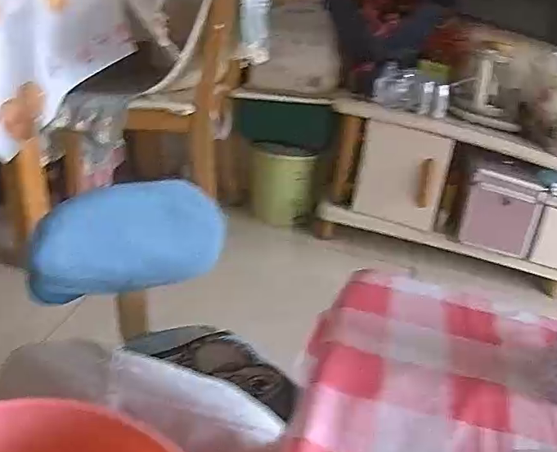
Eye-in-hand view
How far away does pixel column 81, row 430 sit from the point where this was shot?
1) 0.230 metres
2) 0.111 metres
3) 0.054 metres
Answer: 1) 0.230 metres
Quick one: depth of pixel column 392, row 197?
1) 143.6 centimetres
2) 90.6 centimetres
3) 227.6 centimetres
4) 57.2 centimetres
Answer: 1) 143.6 centimetres
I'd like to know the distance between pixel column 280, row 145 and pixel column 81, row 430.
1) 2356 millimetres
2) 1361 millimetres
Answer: 2) 1361 millimetres
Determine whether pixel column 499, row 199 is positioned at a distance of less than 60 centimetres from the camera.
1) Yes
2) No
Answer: 2) No
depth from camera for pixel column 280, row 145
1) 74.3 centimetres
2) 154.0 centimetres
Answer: 2) 154.0 centimetres
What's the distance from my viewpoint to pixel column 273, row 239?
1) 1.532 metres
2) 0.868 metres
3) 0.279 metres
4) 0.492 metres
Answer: 1) 1.532 metres
